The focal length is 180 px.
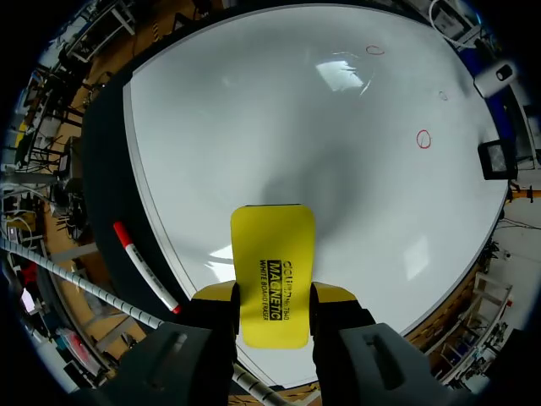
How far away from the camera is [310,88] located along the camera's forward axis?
6.40 inches

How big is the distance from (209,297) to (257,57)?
243mm

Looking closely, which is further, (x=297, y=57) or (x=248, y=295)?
(x=297, y=57)

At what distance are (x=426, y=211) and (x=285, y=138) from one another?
0.198 m

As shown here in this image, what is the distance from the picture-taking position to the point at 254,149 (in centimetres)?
16.6

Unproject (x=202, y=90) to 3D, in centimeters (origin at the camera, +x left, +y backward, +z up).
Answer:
(8.4, -16.3, 13.6)

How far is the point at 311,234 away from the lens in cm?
9.1

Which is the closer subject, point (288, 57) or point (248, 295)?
point (248, 295)

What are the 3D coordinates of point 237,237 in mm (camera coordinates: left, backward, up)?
(20, -93, -16)

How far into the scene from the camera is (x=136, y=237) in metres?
0.175

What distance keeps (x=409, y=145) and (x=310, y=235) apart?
188 millimetres

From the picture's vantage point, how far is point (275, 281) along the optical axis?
93mm

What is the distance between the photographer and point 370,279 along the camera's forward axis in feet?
0.561

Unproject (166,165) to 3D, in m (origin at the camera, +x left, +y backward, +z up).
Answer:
(0.118, -0.166, 0.046)

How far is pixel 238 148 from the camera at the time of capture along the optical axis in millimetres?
166

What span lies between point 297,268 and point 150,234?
7.14 inches

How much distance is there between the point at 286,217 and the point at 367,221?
0.391ft

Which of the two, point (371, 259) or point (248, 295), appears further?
point (371, 259)

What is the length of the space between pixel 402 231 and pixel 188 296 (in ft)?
0.864

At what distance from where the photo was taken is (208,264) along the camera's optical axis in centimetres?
17.0

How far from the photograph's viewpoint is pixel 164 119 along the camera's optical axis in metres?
0.164
